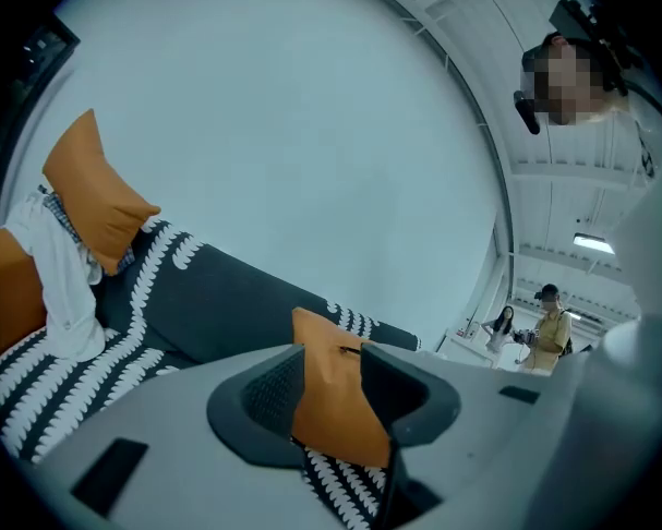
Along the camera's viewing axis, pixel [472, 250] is 121.4 cm out.
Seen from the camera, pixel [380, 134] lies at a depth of 59.0 cm.
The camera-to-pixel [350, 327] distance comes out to 60.0 cm.
